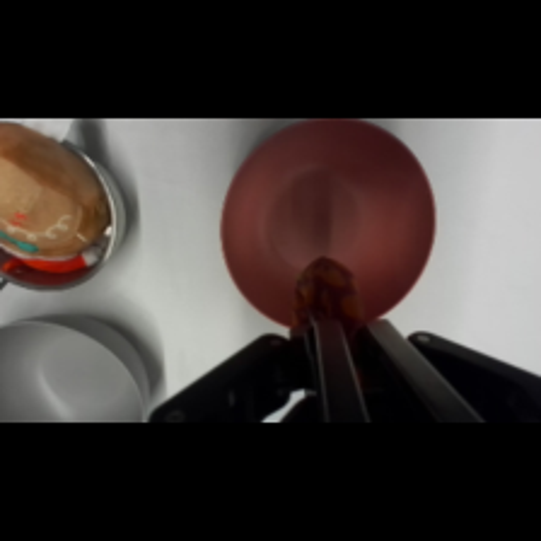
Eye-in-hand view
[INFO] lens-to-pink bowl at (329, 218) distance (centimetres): 29.1
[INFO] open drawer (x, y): not in this picture
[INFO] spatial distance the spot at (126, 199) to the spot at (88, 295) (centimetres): 11.1
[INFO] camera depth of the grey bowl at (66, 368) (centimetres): 32.3
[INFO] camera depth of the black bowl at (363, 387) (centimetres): no black bowl in view
